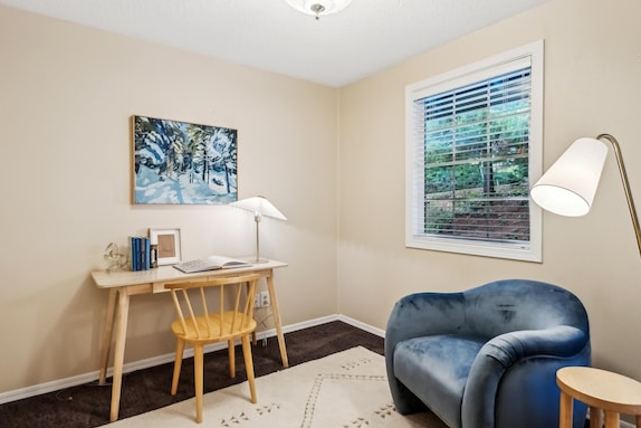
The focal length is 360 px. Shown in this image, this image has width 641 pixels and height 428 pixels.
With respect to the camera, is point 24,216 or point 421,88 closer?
point 24,216

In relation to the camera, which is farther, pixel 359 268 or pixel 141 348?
pixel 359 268

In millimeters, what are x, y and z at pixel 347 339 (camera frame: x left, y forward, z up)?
(-239, 3232, -1107)

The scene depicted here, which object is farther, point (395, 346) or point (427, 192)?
point (427, 192)

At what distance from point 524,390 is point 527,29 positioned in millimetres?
2114

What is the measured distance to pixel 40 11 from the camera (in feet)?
7.34

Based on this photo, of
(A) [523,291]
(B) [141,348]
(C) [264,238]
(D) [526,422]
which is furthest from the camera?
(C) [264,238]

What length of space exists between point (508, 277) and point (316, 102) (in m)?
2.32

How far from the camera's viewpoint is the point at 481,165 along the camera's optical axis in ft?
8.63

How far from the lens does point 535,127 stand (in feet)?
7.47

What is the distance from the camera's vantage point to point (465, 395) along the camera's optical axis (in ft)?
4.98

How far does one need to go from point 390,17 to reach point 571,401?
88.2 inches

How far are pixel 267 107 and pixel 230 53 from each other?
563 millimetres

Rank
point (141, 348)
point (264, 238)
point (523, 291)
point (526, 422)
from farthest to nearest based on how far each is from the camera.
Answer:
point (264, 238) > point (141, 348) > point (523, 291) > point (526, 422)

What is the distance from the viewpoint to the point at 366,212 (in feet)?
11.4

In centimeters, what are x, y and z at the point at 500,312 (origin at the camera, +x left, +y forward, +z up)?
(-99, 202, -54)

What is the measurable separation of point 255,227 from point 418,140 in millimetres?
1588

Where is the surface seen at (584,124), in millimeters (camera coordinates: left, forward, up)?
(-1491, 2078, 505)

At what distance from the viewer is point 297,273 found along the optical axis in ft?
11.5

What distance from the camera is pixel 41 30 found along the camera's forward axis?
227 centimetres

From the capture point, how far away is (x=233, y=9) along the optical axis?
88.0 inches

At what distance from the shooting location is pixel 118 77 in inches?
100

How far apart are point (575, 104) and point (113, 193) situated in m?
2.99
